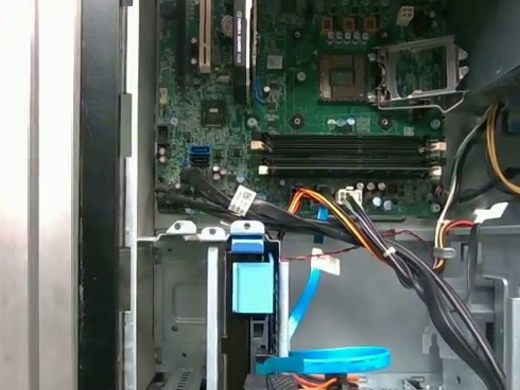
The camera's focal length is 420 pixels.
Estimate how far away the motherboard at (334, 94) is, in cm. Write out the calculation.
Actual size ≈ 23.5 cm
Opposite edges: (159, 91), (443, 96)
Size in pixels = √((443 - 159)² + (96 - 91)²) = 284 px
Distance from the camera = focal length · actual size / size in pixels = 420 · 23.5 / 284 = 34.8 cm
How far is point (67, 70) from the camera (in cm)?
38.2
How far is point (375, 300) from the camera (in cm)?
37.6
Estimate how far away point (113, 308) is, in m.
0.202
